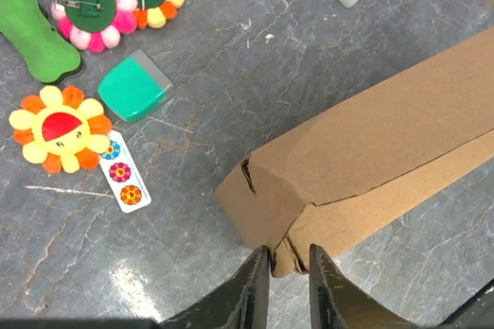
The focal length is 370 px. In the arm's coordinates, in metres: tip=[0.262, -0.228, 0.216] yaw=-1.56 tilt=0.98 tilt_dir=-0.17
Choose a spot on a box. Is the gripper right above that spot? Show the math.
Box: at (339, 177)
Spot straight below the gripper: (235, 243)
Error right in the picture ≈ 0.017 m
Error up in the picture ≈ 0.030 m
Picture right, in the arm's axes = (cos(yaw), sin(yaw)) = (cos(-1.56), sin(-1.56)) = (0.011, -1.000)
Picture up, in the arm's axes = (-sin(yaw), cos(yaw)) = (1.000, 0.011)
Move = error right · picture right + error up · picture up = 0.017 · (0.011, -1.000) + 0.030 · (1.000, 0.011) = (0.030, -0.017) m
New position = tip + move = (0.262, -0.228) + (0.030, -0.017) = (0.292, -0.245) m
Distance to move = √(0.030² + (-0.017)²) = 0.034 m
Lined up (within 0.02 m)? 0.034 ≥ 0.02, so no
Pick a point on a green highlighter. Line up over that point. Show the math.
Green highlighter: at (134, 88)
Spot straight below the gripper: (235, 243)
Error right in the picture ≈ -0.087 m
Error up in the picture ≈ 0.131 m
Picture right, in the arm's axes = (cos(yaw), sin(yaw)) = (cos(-1.56), sin(-1.56)) = (0.011, -1.000)
Picture up, in the arm's axes = (-sin(yaw), cos(yaw)) = (1.000, 0.011)
Move = error right · picture right + error up · picture up = -0.087 · (0.011, -1.000) + 0.131 · (1.000, 0.011) = (0.130, 0.088) m
New position = tip + move = (0.262, -0.228) + (0.130, 0.088) = (0.392, -0.140) m
Distance to move = √(0.130² + 0.088²) = 0.157 m
Lined up before the move (within 0.02 m)? 0.157 ≥ 0.02, so no
